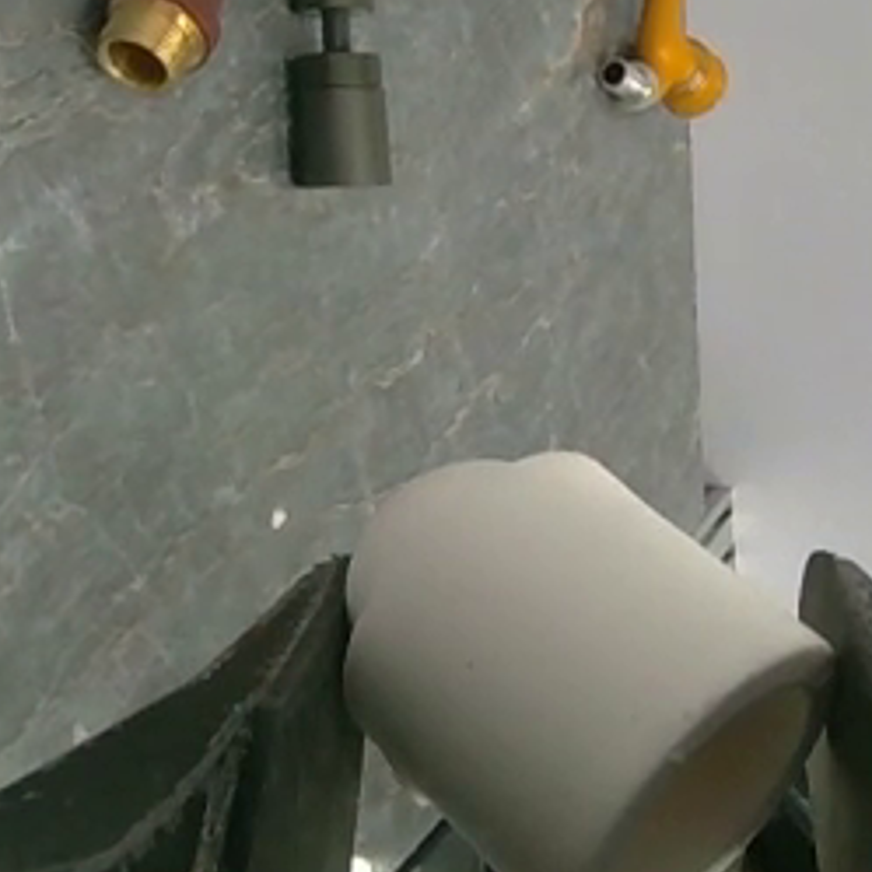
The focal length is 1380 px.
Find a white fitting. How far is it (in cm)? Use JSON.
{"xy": [569, 674], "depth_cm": 11.6}
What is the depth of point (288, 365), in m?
0.420
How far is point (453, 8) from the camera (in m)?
0.519
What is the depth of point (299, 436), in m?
0.426
